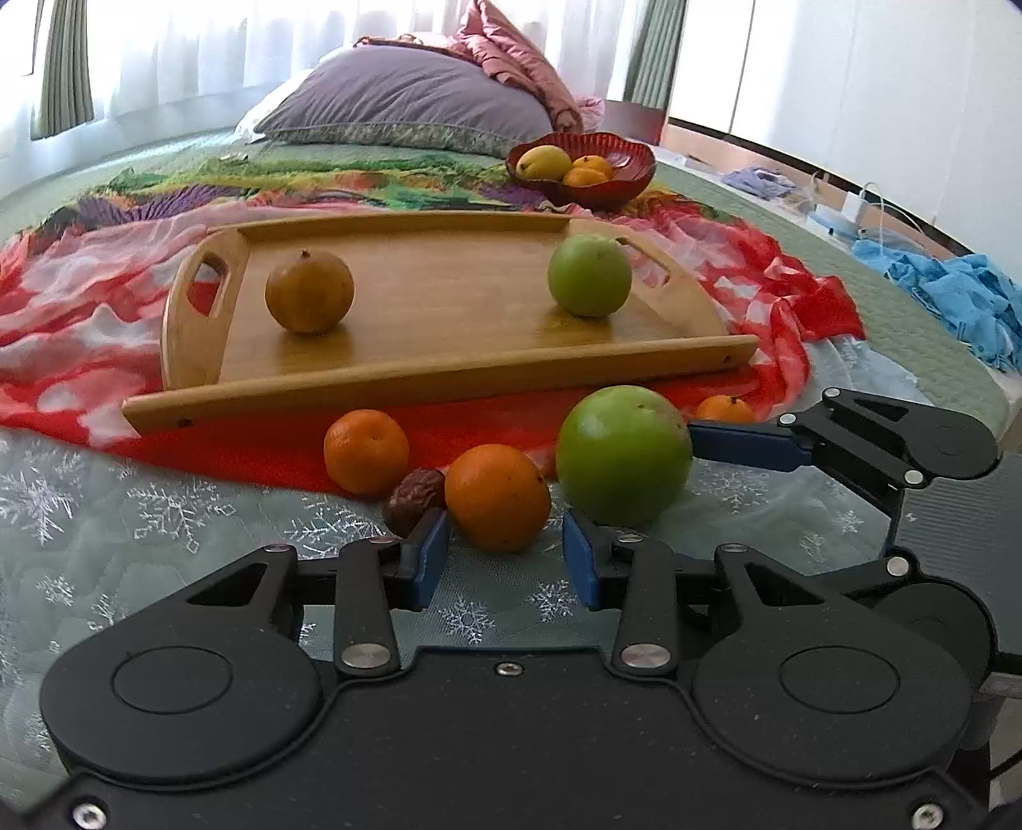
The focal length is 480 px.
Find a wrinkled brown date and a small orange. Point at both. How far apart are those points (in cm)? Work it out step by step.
Wrinkled brown date: at (420, 491), depth ≈ 16.1 cm
Small orange: at (495, 491), depth ≈ 15.4 cm
Difference across the image ≈ 2.6 cm
Depth difference = 16.1 − 15.4 = 0.7 cm
Distance = √(difference across the image² + depth difference²) = √(2.6² + 0.7²) = 2.7 cm
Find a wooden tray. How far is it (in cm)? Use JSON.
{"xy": [452, 315], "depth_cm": 28.9}
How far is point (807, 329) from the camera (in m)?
0.367
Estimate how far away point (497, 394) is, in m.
0.234
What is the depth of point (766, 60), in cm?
99.9
